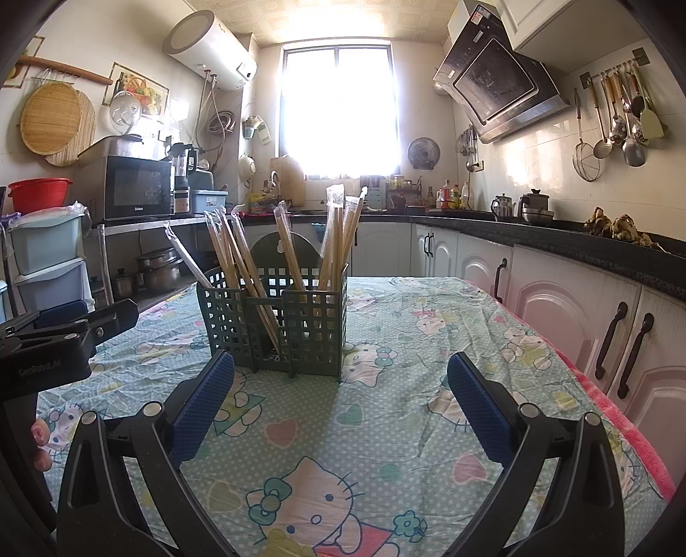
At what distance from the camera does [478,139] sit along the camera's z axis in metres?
1.603

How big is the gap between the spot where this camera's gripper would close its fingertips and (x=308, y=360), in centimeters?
18.0

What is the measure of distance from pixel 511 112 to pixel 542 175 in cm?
38.6

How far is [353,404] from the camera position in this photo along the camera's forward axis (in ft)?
0.811

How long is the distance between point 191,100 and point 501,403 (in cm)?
235.4

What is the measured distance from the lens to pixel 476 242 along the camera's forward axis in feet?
2.558

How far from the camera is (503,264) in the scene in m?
0.591

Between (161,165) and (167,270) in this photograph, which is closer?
(161,165)

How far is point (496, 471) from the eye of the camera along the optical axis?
14.0cm

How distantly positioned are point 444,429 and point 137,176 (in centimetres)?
125.4

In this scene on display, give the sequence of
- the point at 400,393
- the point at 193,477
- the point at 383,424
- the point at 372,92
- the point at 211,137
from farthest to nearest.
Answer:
the point at 372,92 → the point at 211,137 → the point at 400,393 → the point at 383,424 → the point at 193,477

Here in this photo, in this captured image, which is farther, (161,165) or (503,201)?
(503,201)

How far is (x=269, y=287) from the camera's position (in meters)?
0.347

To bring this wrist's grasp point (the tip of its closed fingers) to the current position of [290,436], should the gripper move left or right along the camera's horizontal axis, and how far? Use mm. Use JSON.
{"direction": "left", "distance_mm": 46}

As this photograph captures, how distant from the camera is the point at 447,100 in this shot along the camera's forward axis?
6.317 feet

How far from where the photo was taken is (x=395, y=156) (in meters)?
2.163

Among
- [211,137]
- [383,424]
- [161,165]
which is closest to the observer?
[383,424]

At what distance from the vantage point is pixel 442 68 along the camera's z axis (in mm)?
1162

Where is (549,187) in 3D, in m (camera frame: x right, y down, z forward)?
(1.010, -0.458, 0.913)

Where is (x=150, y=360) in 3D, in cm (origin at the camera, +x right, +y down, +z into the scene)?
(-27.8, 11.6, 29.7)

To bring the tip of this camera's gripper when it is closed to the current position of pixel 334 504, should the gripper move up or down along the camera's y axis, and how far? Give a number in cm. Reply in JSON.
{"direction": "down", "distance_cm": 11.8}

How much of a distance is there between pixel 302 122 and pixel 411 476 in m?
2.668

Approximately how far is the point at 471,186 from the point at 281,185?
5.373ft

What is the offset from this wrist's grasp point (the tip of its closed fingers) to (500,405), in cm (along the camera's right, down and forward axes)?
(5.2, 0.5, -6.0)

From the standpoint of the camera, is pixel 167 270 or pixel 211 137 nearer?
pixel 167 270

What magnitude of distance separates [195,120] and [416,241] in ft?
6.330

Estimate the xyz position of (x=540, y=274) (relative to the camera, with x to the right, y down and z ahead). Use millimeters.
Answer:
(422, -15, 442)
